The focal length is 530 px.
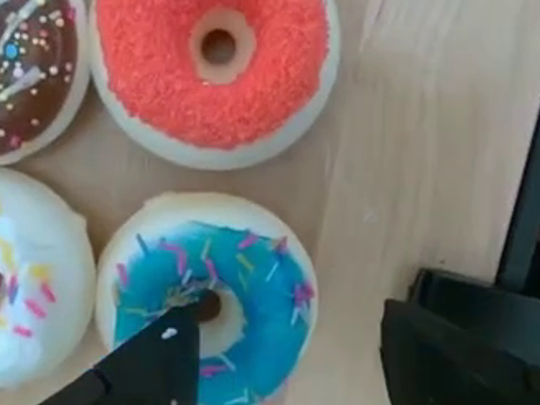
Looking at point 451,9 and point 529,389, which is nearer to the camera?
point 529,389

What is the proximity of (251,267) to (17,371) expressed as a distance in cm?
5.9

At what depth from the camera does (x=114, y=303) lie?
4.35 inches

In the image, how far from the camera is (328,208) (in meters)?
0.126

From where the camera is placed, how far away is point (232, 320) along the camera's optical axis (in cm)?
11.4

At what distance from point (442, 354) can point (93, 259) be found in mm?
77

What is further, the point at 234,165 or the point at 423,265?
the point at 423,265

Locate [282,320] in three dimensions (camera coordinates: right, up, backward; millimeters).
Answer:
(3, -25, -113)

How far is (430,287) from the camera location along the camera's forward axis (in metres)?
0.126

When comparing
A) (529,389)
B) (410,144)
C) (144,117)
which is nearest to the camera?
(529,389)

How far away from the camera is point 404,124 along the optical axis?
0.405ft

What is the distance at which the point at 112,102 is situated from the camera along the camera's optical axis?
4.04 inches

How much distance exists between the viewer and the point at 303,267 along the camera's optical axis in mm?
116

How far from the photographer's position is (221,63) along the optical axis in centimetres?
10.4

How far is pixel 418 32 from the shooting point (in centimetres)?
12.0

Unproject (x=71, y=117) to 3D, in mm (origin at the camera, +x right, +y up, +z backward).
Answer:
(-42, 18, -110)

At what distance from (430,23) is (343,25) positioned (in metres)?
0.019

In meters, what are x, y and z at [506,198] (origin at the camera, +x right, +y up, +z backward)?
(0.055, 0.001, -0.128)

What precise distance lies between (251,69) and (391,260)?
58mm

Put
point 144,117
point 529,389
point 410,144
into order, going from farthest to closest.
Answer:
1. point 410,144
2. point 144,117
3. point 529,389

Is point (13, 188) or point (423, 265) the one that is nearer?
point (13, 188)

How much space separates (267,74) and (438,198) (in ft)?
0.172

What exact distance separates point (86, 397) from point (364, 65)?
9.0 cm
